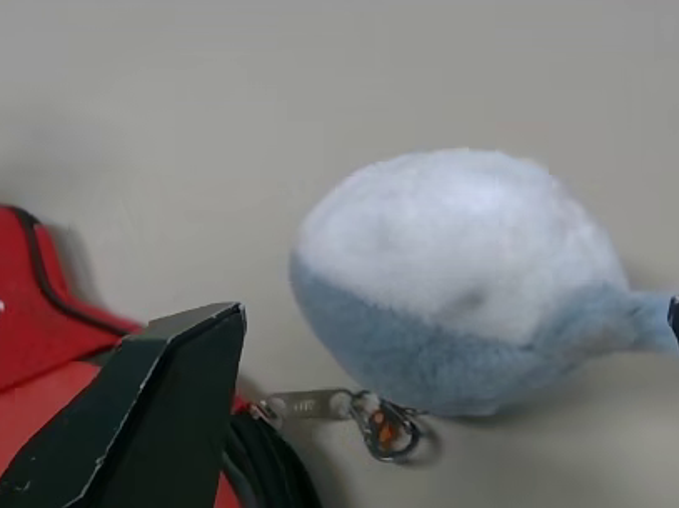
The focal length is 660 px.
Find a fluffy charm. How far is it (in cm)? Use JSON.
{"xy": [457, 280], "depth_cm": 13.3}
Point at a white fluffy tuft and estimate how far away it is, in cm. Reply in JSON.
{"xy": [464, 239], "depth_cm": 13.5}
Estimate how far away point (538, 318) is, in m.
0.129
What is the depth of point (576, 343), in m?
0.129
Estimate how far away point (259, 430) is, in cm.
16.3
